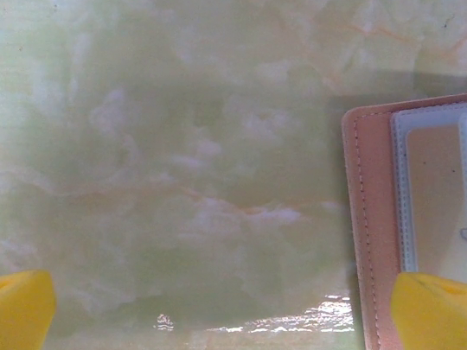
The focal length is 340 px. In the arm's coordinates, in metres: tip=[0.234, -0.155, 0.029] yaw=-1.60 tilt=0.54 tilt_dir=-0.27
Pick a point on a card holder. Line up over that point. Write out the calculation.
Card holder: pixel (384, 136)
Going straight down, the gripper lands at: (214, 251)
Gap right in the image ≈ 0.058 m
Gap up in the image ≈ 0.039 m
Image right, in the arm's axes = (cos(yaw), sin(yaw)) = (cos(-1.60), sin(-1.60)) = (-0.029, -1.000)
Image up, in the arm's axes = (-sin(yaw), cos(yaw)) = (1.000, -0.029)
Move = gap right * image right + gap up * image up = 0.058 * (-0.029, -1.000) + 0.039 * (1.000, -0.029) = (0.037, -0.059) m
Target = tip + move = (0.234, -0.155) + (0.037, -0.059) = (0.271, -0.214) m
Length of the move = sqrt(0.037^2 + (-0.059)^2) = 0.070 m
Lined up to begin with (within 0.02 m)? 0.070 >= 0.02, so no
